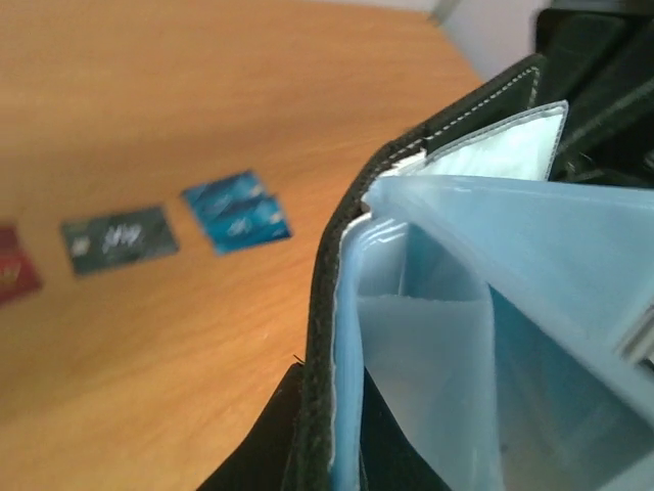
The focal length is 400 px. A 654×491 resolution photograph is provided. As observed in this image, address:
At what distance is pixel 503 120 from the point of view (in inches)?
4.30

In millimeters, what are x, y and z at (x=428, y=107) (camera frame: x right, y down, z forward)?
(173, -223, 660)

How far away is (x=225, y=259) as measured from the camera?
0.374 metres

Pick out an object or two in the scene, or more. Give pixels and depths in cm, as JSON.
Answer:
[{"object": "pale blue pockets", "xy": [429, 349], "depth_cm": 10.7}, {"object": "dark card", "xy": [118, 238], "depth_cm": 34.2}]

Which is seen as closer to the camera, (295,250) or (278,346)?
(278,346)

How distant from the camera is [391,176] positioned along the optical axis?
0.299 ft

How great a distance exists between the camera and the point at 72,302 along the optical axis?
11.95 inches

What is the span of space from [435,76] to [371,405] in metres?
0.760

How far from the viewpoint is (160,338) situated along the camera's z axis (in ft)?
1.041

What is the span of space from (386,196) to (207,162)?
1.197ft

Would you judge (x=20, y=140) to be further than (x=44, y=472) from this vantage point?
Yes

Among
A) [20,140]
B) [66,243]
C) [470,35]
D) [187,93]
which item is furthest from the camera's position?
[470,35]

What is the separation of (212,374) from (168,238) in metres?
0.128

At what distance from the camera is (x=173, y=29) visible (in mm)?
501

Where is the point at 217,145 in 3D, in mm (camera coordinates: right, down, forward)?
(-117, -106, 438)

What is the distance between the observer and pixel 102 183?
36.1cm

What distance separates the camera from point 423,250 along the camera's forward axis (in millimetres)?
100

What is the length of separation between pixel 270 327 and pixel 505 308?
27.6cm
